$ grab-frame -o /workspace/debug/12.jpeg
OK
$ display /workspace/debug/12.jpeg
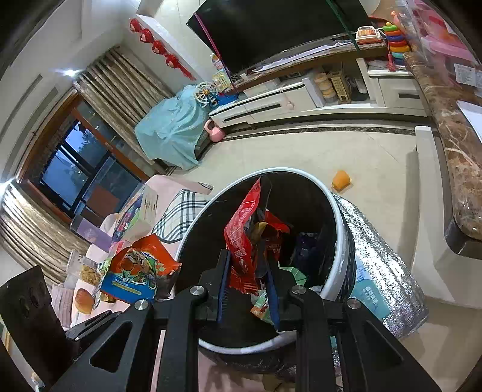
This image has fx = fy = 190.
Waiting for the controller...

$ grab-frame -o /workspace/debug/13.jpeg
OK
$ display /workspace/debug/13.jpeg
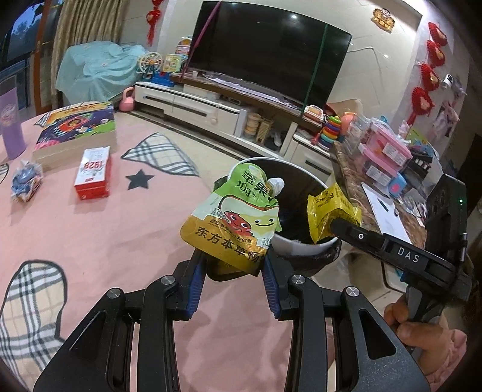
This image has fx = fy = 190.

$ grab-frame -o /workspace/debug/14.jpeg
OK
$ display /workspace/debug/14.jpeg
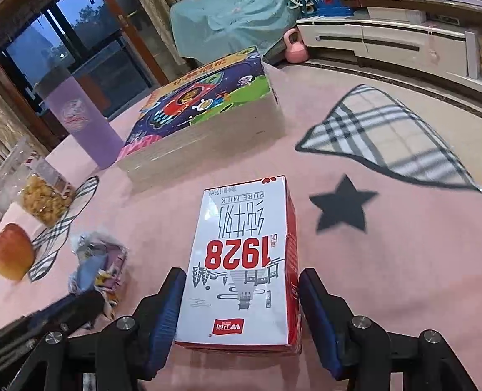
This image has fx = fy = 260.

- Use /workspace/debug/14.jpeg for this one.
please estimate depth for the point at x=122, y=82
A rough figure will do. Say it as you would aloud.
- Three hundred sixteen centimetres.
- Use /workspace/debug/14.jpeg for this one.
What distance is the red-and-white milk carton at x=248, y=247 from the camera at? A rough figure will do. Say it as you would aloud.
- Eleven centimetres.
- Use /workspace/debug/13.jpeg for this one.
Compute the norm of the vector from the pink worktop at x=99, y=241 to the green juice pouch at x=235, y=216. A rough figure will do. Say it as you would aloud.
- Seventeen centimetres.
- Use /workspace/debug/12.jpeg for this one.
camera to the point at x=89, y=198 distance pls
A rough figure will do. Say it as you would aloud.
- Two hundred seventy-six centimetres.
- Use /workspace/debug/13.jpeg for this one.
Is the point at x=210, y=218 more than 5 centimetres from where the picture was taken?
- Yes.
